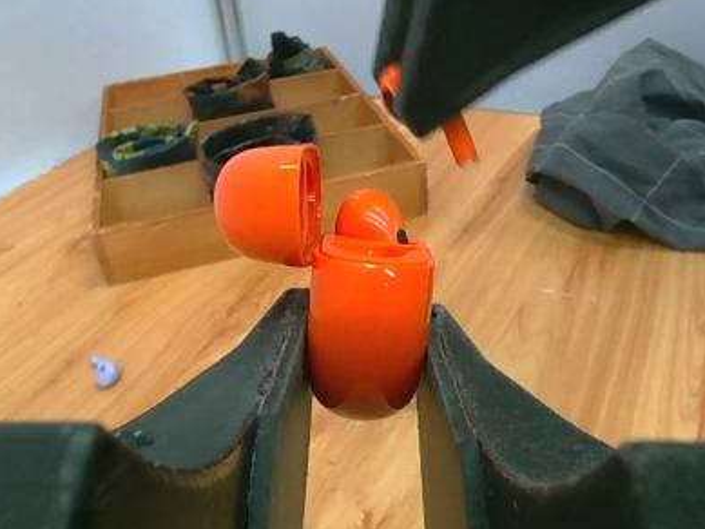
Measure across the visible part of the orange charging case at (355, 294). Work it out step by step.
True size ≈ 4.6 cm
Opposite edges: (271, 148), (413, 394)
Size in the image = √((413 − 271)² + (394 − 148)²) = 284 px
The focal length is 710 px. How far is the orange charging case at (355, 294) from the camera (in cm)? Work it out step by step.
Depth = focal length × true size / size in the image = 710 × 4.6 / 284 = 11.5 cm
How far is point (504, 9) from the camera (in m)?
0.17
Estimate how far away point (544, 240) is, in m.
0.54
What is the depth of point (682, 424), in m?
0.38
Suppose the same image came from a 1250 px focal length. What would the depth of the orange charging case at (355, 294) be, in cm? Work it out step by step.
Depth = focal length × true size / size in the image = 1250 × 4.6 / 284 = 20.2 cm
